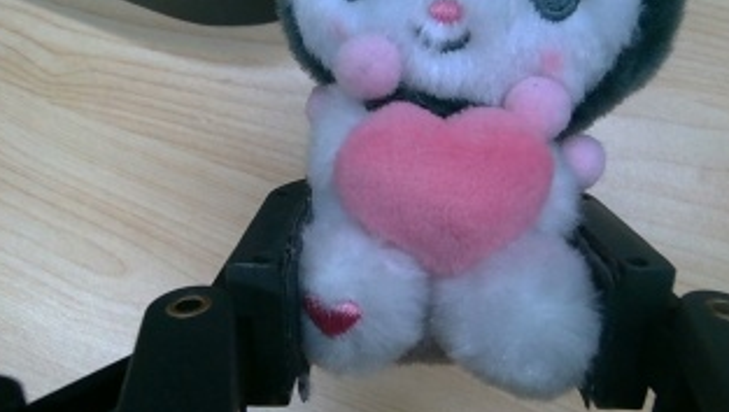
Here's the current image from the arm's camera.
Estimate the distance from the camera to the point at column 718, row 70.
The point at column 718, row 70 lies at roughly 187 mm from the camera.
What is the depth value of the point at column 562, row 280?
The range from the camera to the point at column 562, row 280 is 72 mm.
How far from the point at column 203, row 117 is the point at column 187, row 110?
A string stretched from the point at column 187, row 110 to the point at column 203, row 117 would measure 7 mm.
Can you tell how far the point at column 159, row 161 is from the camera?
The distance between the lens and the point at column 159, row 161 is 188 mm.
Depth of the point at column 203, row 117 from the viewer?
From where the picture was taken, the point at column 203, row 117 is about 190 mm away.
Depth estimate for the point at column 36, row 275, please.
The point at column 36, row 275 lies at roughly 183 mm from the camera.
